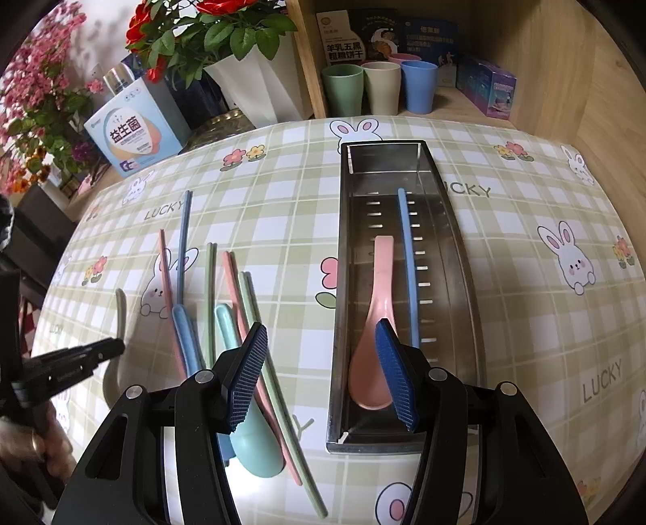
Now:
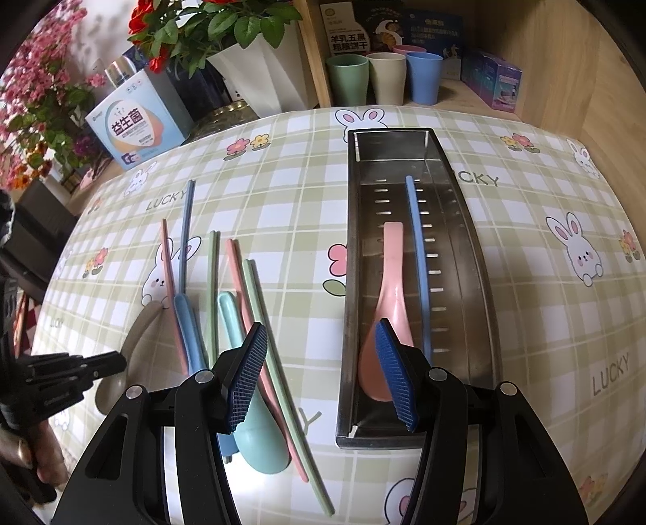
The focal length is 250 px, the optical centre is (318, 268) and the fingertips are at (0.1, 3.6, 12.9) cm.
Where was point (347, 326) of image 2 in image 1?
[337, 339]
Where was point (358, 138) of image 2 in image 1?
[351, 151]
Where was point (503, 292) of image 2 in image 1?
[492, 303]
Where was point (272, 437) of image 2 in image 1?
[267, 442]
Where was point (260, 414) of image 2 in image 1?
[255, 420]
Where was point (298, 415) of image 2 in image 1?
[292, 421]
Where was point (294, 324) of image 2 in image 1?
[287, 335]
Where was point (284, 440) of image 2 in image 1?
[278, 445]
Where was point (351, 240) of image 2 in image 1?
[342, 254]
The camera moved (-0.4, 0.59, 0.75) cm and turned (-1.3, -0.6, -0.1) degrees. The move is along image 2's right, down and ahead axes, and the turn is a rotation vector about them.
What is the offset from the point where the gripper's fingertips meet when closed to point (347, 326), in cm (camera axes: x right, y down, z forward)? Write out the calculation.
Same point in image 1: (337, 339)
Lens distortion: small
Without the rotation = (337, 339) rotated by (1.3, 0.6, 0.1) degrees = (339, 333)
Disparity in x = 339 - 347 = -8 px, too small to triangulate
Depth ≈ 14.2 cm
Right of the camera = (x - centre x) × depth / focal length = (347 - 318) × 14.2 / 250 = 1.6 cm
Down from the camera = (y - centre y) × depth / focal length = (326 - 268) × 14.2 / 250 = 3.3 cm
Offset = (right, down, depth) - fingertips = (1.6, 3.3, 14.2) - (0.1, 3.6, 12.9) = (1.5, -0.3, 1.3) cm
Would the fingertips close on that exact spot? maybe
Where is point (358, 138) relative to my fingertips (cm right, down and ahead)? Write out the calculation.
Same point in image 1: (351, 151)
Lens distortion: too large to triangulate
Depth ≈ 25.0 cm
Right of the camera ≈ 4.5 cm
Down from the camera ≈ -14.5 cm
Offset = (right, down, depth) - fingertips = (4.5, -14.5, 25.0) - (0.1, 3.6, 12.9) = (4.4, -18.1, 12.1) cm
Would the fingertips close on that exact spot? no
